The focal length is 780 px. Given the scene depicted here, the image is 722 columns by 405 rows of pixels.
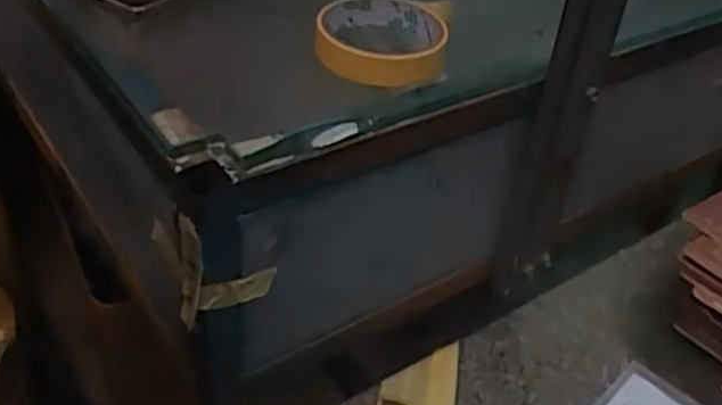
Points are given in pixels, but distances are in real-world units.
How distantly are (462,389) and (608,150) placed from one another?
22.7 cm

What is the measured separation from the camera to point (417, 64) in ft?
1.53

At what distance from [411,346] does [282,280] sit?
17.8 cm

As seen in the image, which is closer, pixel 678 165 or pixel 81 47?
pixel 81 47

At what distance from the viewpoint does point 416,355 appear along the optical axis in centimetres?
62.6

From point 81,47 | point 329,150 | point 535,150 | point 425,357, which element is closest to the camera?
point 329,150

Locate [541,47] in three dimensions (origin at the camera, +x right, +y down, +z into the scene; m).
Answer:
(0.134, -0.116, 0.568)

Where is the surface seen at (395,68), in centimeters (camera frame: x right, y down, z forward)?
(2.1, -8.0, 46.3)

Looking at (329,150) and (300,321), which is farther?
(300,321)

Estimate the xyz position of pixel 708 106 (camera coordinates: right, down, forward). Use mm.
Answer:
(312, -86, 683)

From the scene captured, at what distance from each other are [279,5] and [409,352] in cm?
28.8

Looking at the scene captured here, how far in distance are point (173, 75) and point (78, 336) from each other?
49.5cm

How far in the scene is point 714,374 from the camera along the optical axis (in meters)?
0.63

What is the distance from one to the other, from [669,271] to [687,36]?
21.9 cm

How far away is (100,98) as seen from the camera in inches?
19.51

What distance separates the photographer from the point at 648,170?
710mm

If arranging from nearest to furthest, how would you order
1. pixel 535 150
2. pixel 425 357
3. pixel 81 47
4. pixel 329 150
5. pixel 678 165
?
pixel 329 150 → pixel 81 47 → pixel 535 150 → pixel 425 357 → pixel 678 165

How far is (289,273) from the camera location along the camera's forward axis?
479 mm

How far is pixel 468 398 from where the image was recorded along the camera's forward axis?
0.61 meters

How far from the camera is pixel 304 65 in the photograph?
1.966 feet

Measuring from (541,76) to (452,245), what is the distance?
0.14m

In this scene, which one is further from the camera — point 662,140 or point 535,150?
point 662,140

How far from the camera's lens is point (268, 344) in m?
0.51
